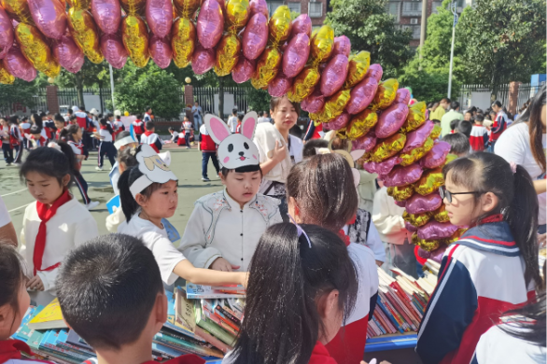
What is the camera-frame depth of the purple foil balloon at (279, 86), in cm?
242.4
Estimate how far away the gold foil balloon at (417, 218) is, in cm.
255.5
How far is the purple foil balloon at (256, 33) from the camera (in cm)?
223.4
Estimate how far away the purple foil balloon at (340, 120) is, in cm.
250.6
